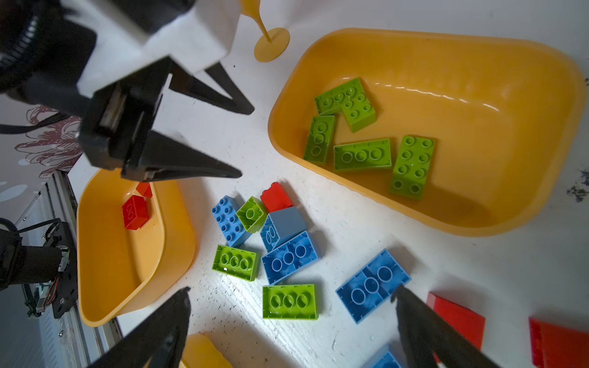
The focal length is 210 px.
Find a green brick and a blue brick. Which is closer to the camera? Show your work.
Green brick: at (289, 300), depth ~ 23.4 cm
Blue brick: at (365, 292), depth ~ 19.8 cm
Depths: 19.8 < 23.4
Closer: blue brick
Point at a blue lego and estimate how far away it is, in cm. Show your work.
Location: (285, 224)
Endpoints: (271, 212), (288, 239)
Size in the image = sqrt((288 - 271)**2 + (239 - 212)**2) = 32 px
Actual size ~ 3.5 cm
Distance = focal length * actual size / size in the image = 210 * 3.5 / 32 = 23.0 cm
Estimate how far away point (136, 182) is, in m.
0.410
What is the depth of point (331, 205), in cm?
25.6
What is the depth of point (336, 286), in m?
0.226
